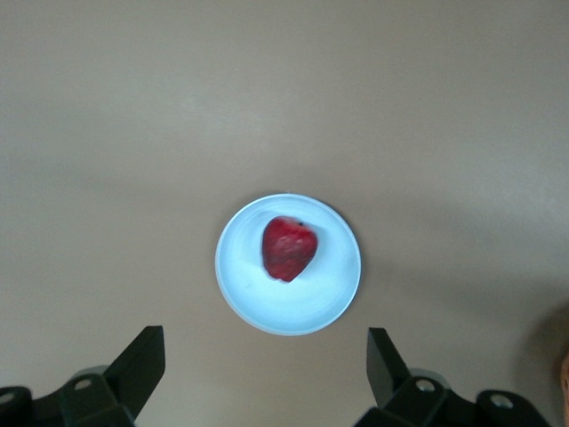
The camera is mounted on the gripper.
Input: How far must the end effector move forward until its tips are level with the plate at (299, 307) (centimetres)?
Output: 32.5 cm.
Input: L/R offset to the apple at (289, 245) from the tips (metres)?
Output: 0.012 m right.
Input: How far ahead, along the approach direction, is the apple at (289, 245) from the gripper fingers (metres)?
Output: 0.255 m.
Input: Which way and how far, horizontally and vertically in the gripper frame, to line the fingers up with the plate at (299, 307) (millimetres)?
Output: 27 mm right; 96 mm down.
